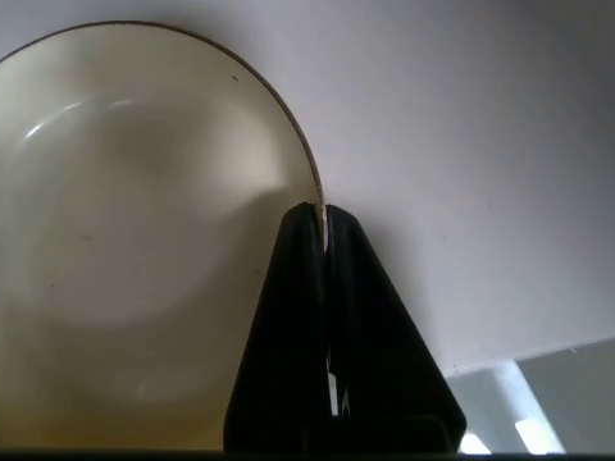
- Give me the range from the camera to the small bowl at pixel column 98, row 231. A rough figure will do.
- 0.17 m
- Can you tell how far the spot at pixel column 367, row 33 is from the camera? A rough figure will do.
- 0.16 m
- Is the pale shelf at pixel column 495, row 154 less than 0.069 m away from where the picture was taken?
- nope
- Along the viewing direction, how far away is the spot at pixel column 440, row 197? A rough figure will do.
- 0.15 m
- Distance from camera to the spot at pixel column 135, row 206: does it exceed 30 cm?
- nope
